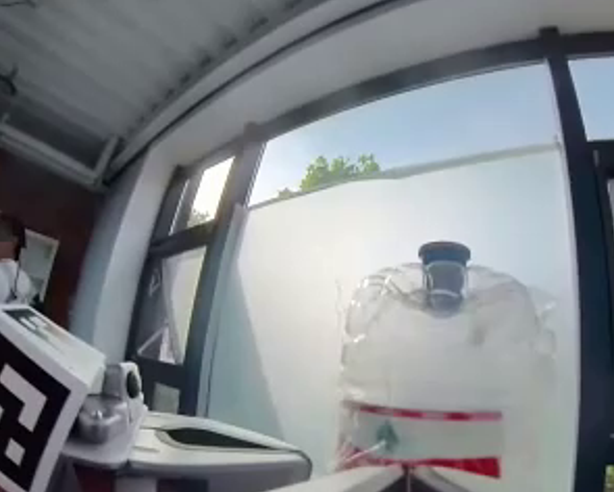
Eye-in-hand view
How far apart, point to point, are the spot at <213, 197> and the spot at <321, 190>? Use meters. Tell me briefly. A string stretched from the spot at <213, 197> to the spot at <321, 190> would measure 0.997 meters.
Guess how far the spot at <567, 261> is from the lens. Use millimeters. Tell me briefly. Seen from the camera, the spot at <567, 261> lies at a depth of 682 millimeters.
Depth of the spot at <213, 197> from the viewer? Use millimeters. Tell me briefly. The estimated depth of the spot at <213, 197> from the camera is 2198 millimeters.
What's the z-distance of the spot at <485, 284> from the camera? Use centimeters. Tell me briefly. In camera coordinates, the spot at <485, 284> has a depth of 27.1 centimeters.
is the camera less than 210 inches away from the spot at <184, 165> yes
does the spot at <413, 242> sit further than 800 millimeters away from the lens yes
